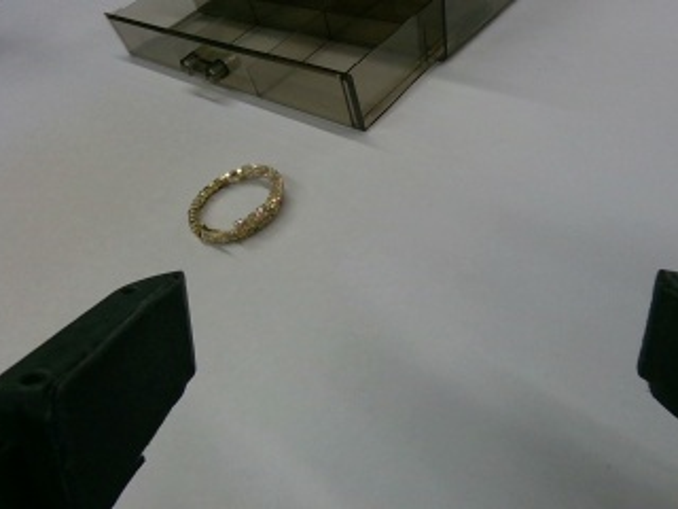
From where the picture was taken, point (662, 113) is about 0.189 m away.
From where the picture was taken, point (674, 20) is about 0.232 m away.
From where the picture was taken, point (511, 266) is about 0.156 m away.
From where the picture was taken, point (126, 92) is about 0.310 m away.
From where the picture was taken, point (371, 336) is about 0.151 m away.
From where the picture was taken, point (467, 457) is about 0.121 m away.
